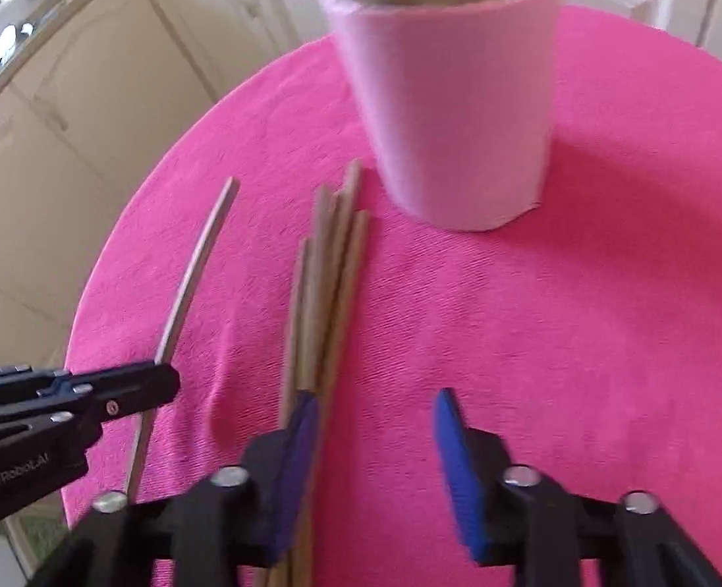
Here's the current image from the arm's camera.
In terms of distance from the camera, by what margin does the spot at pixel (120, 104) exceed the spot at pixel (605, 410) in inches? My estimate is 29in.
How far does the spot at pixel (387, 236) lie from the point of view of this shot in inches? The spot at pixel (387, 236) sits about 7in away.
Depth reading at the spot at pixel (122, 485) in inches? Close to 6in.
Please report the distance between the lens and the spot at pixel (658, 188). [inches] Roughly 6in from the viewpoint.
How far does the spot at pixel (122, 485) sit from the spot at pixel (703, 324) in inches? roughly 11in
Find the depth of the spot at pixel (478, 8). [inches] 3in.
